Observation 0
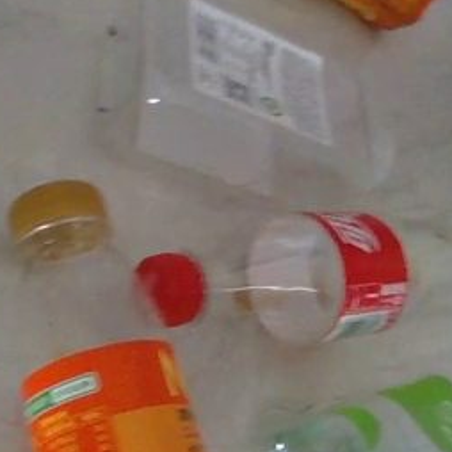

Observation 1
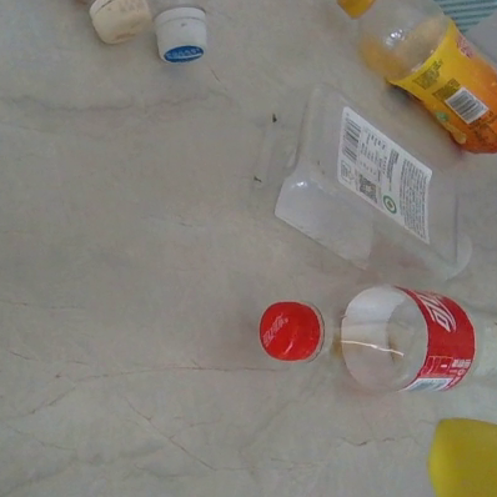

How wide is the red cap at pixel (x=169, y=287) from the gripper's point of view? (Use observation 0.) A gripper closing on the red cap at pixel (x=169, y=287) needs an opening of about 2.5 centimetres.
